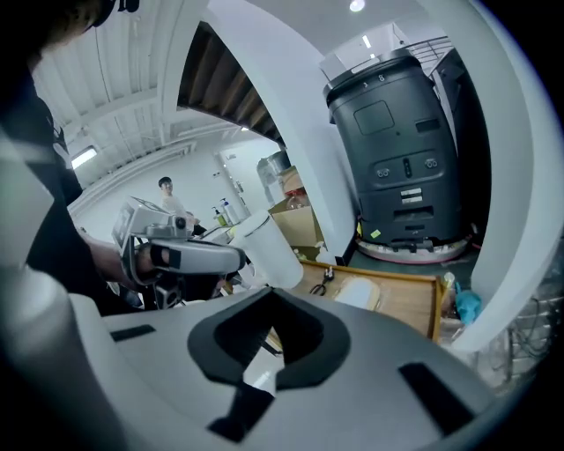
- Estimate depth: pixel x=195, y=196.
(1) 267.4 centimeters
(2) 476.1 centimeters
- (1)
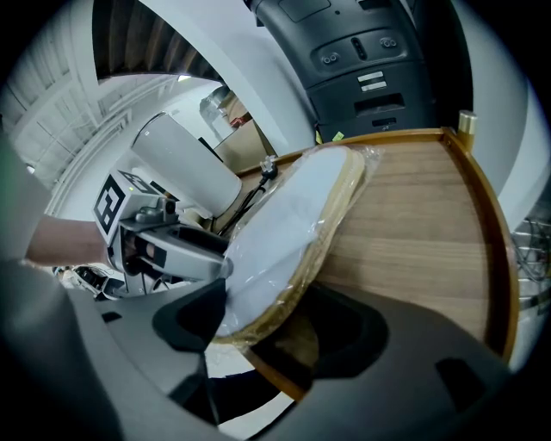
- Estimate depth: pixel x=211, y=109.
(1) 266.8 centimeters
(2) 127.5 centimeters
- (2)
